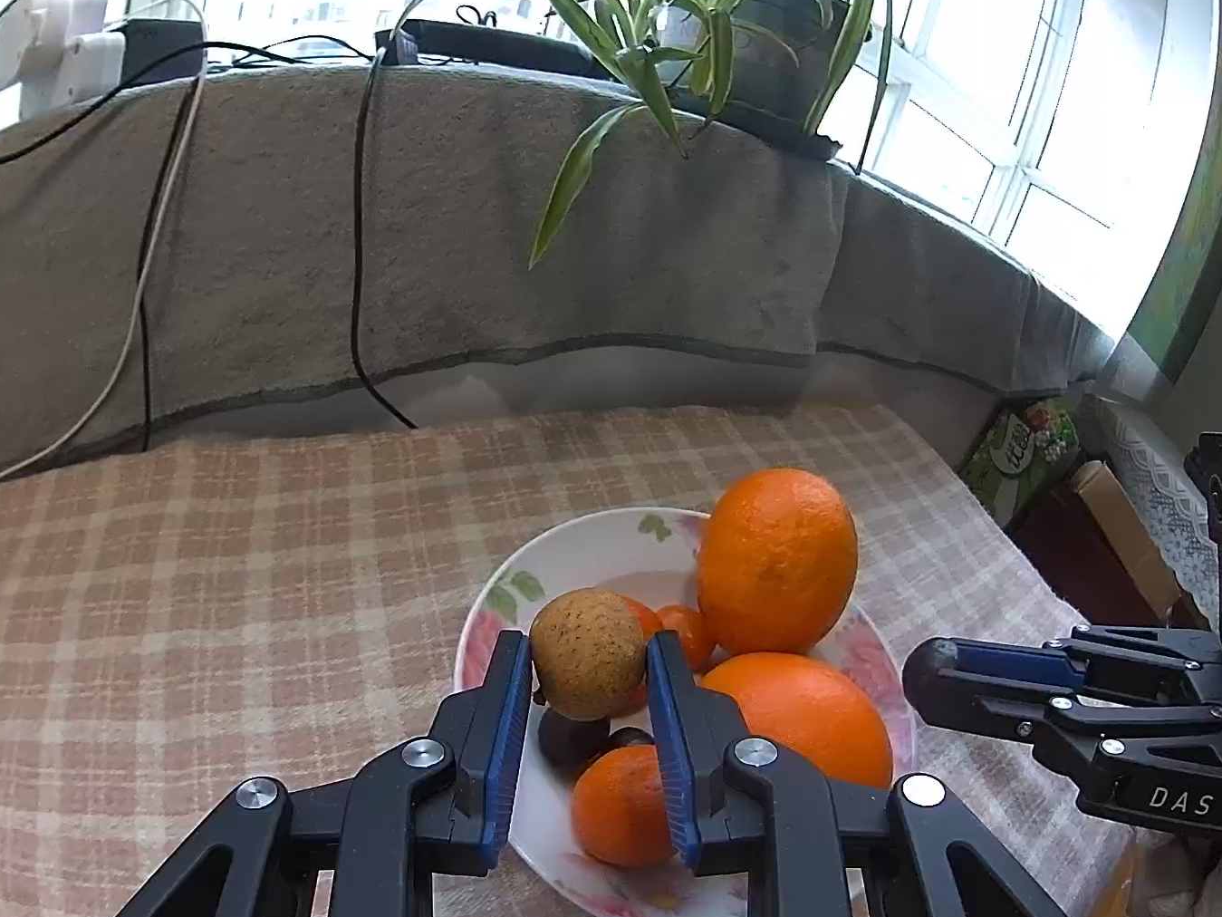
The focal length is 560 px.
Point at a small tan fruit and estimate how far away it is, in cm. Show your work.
Pixel: (587, 643)
Edge pixels: (574, 590), (604, 717)
Apparent size = √((604 − 574)² + (717 − 590)²) = 130 px
Real size ≈ 2.9 cm
Depth = focal length × real size ÷ apparent size = 560 × 2.9 ÷ 130 = 12.5 cm
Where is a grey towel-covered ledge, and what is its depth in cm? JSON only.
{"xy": [737, 250], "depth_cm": 31.6}
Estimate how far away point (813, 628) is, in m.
0.176
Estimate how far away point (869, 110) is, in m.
1.035
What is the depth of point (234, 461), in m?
0.251
